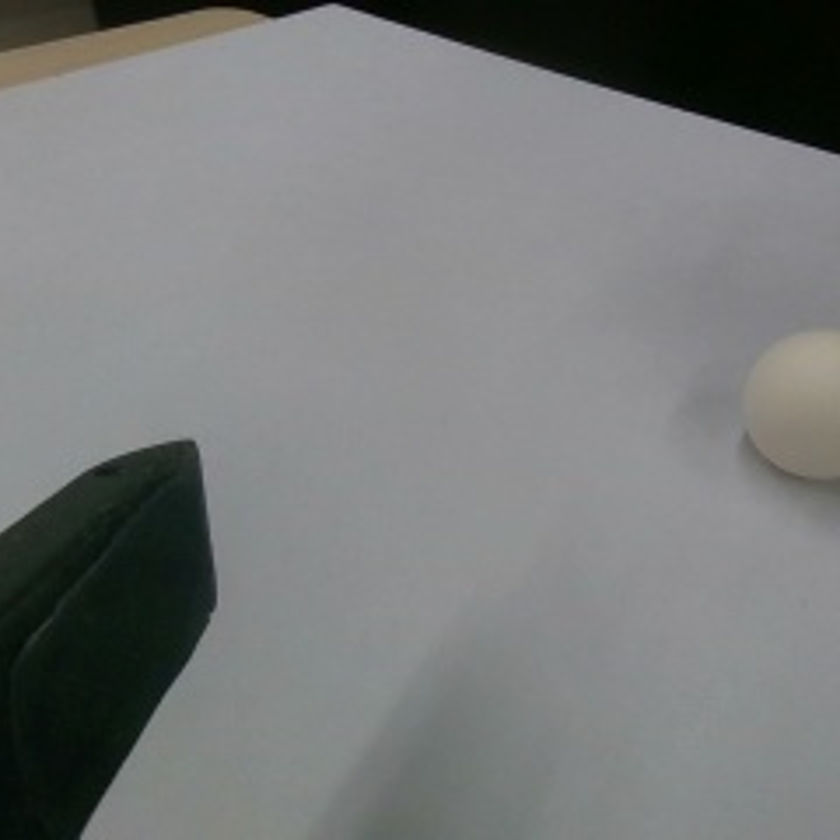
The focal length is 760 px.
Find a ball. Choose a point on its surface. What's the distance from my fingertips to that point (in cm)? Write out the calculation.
Where the fingertips would meet: pixel (554, 470), depth ~ 11.4 cm
Ball: pixel (820, 407), depth ~ 19.1 cm
Forward = object depth - fingertip depth = 19.1 - 11.4 = 7.7 cm
Right of the fingertips ~ 7.4 cm
Down from the fingertips ~ -1.1 cm
Distance = sqrt(forward**2 + right**2 + down**2) = sqrt(7.7**2 + 7.4**2 + (-1.1)**2) = 10.7 cm
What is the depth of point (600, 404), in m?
0.232
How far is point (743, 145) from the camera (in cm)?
39.4
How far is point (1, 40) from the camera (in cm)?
137.0
